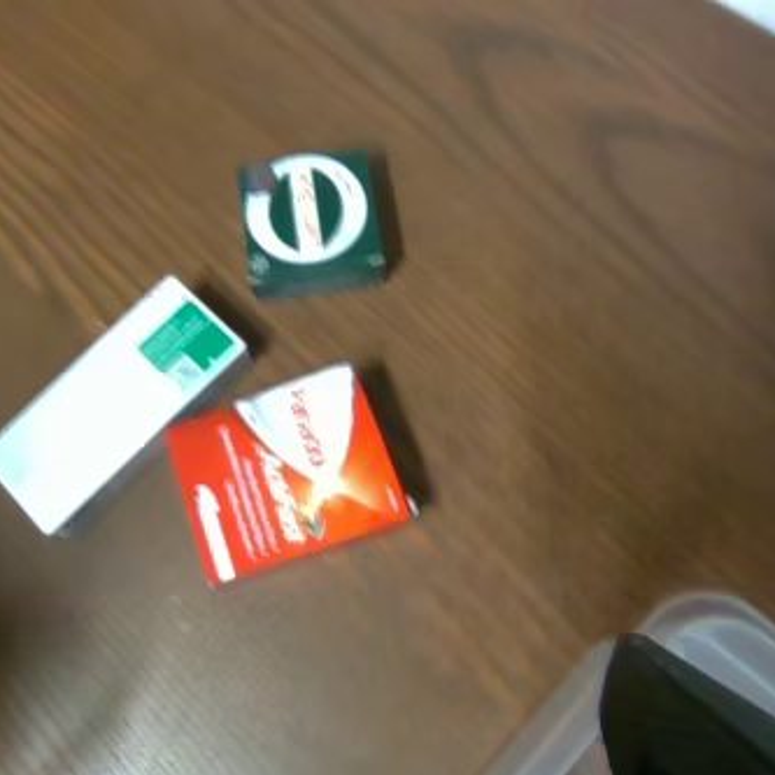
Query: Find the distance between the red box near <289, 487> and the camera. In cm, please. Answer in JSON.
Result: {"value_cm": 31.1}
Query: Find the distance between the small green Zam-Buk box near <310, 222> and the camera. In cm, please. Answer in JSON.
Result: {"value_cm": 34.7}
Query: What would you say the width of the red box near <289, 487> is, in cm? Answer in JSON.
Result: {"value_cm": 8.6}
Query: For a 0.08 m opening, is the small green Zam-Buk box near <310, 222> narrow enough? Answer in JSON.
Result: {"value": true}
